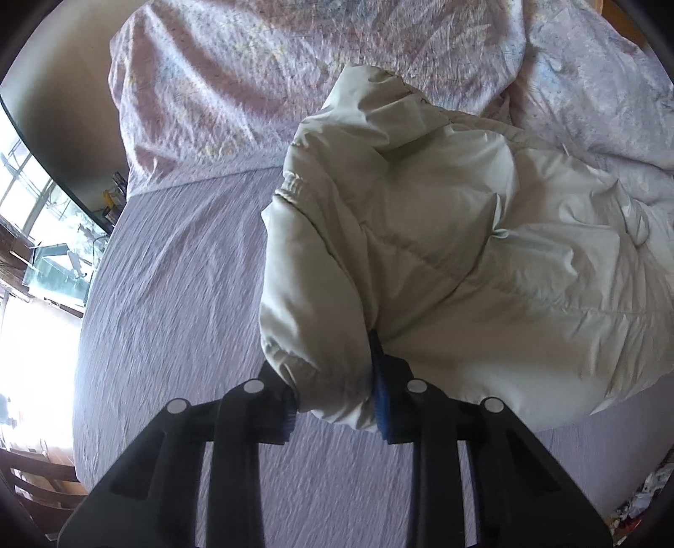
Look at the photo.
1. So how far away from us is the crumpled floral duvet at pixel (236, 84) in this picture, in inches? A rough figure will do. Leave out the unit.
8
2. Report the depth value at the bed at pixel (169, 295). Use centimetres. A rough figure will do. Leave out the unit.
22
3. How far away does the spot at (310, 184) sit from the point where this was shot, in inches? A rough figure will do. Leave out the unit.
4
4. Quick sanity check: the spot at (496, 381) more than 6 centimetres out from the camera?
yep
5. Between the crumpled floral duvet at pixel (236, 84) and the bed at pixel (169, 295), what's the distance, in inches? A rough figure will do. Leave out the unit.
9
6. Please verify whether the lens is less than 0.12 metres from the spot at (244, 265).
nope
